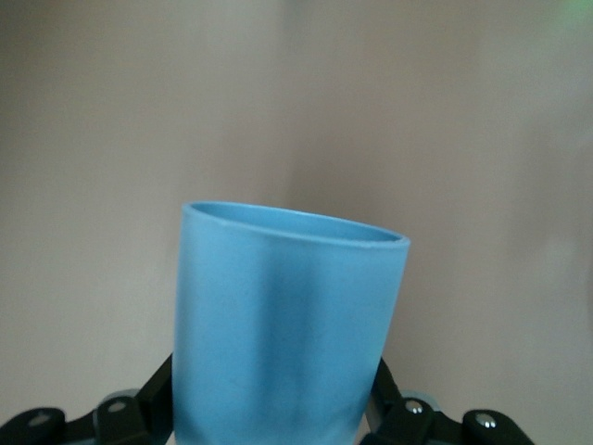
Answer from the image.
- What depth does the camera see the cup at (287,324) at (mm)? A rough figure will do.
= 100
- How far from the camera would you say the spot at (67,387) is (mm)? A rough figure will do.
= 404
